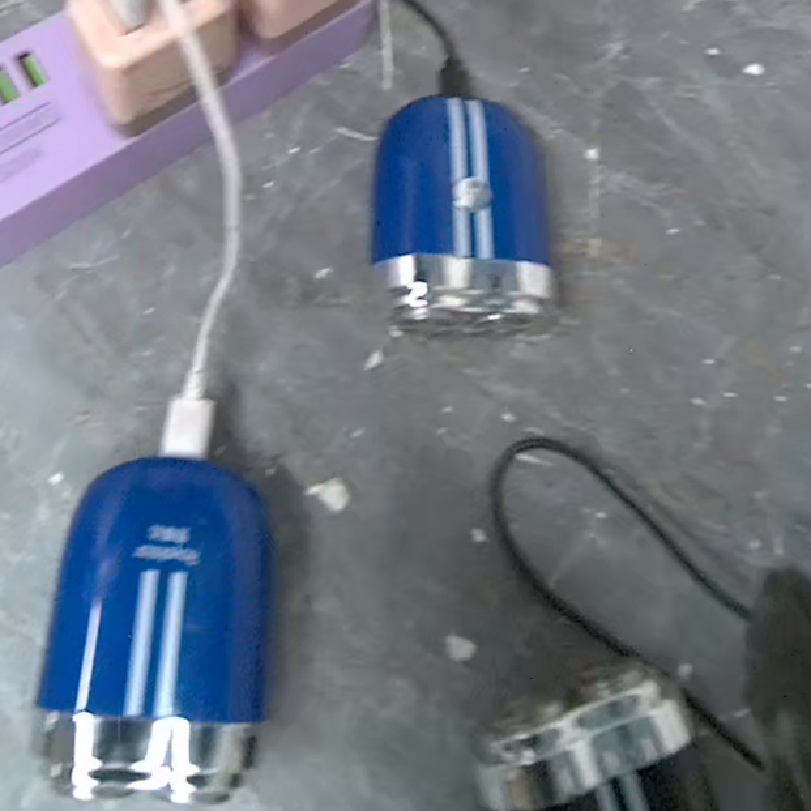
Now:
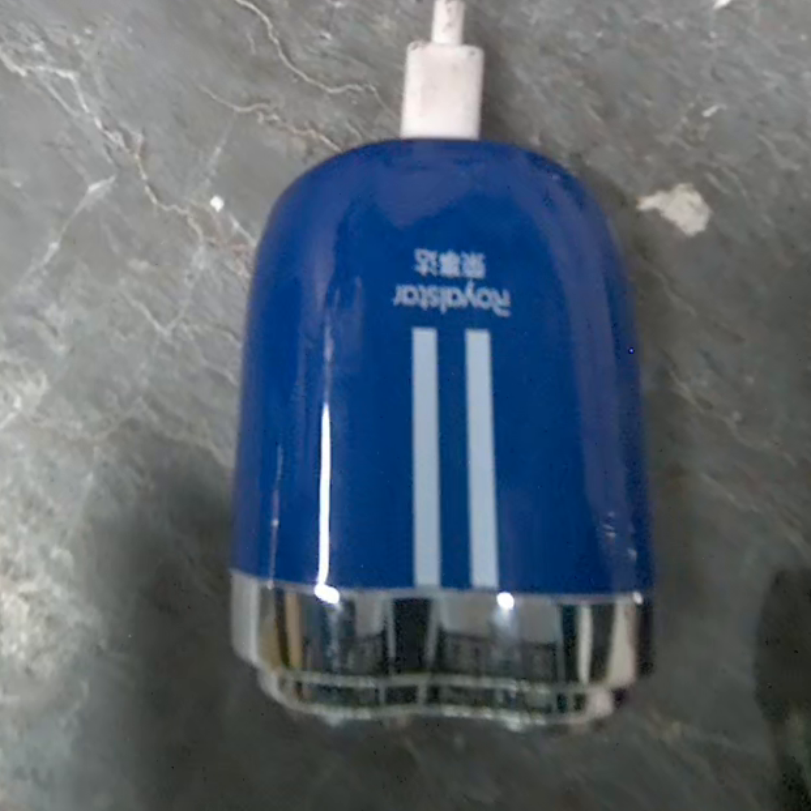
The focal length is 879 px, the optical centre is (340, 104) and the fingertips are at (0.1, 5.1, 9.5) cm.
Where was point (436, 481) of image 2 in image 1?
[145, 656]
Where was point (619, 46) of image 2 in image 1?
[308, 390]
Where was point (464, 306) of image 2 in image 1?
[173, 558]
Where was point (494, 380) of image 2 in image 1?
[184, 601]
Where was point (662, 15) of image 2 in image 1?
[335, 371]
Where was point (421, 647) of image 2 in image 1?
[123, 748]
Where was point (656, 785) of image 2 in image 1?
out of view
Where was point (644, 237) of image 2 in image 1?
[307, 511]
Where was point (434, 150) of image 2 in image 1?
[174, 465]
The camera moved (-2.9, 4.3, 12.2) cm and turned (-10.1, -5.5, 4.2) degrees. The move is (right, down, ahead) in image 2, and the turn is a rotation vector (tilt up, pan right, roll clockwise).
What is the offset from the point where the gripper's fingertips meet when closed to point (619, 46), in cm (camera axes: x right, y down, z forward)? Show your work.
Match in image 1: (308, 390)
Lens distortion: small
Corrected for the turn = (308, 390) rotated by (10.1, 5.5, -4.2) degrees = (407, 225)
Shift in x = 407 - 619 = -212 px
Pixels from centre = 407 - 340 = 67 px
Depth = (focal length * move right - pixels from centre * move ahead) / shift = (879 * (-2.9) - 67 * 12.2) / (-212) = (-2549.1 - 817.4) / (-212) = -3366.5 / (-212) = 15.9 cm
Right of the camera = (x - centre x) * depth / focal length = (619 - 340) * 15.9 / 879 = 5.0 cm
Down from the camera = (y - centre y) * depth / focal length = (46 - 104) * 15.9 / 879 = -1.0 cm
From the fingertips = (right, down, depth) - fingertips = (5.0, -1.0, 15.9) - (0.1, 5.1, 9.5) = (4.9, -6.1, 6.4) cm
Between the fingers? no
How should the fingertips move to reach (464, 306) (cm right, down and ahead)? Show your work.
Match in image 1: (173, 558)
Lens distortion: small
Corrected for the turn = (173, 558) rotated by (10.1, 5.5, -4.2) degrees = (293, 379)
Shift in x = 293 - 464 = -171 px
Pixels from centre = 293 - 340 = -47 px
Depth = (focal length * move right - pixels from centre * move ahead) / shift = (879 * (-2.9) - (-47) * 12.2) / (-171) = (-2549.1 - (-573.4)) / (-171) = -1975.7 / (-171) = 11.6 cm
Right of the camera ≈ 1.6 cm
Down from the camera ≈ 2.5 cm
From the fingertips = (right, down, depth) - fingertips = (1.6, 2.5, 11.6) - (0.1, 5.1, 9.5) = (1.5, -2.6, 2.1) cm
Between the fingers? no
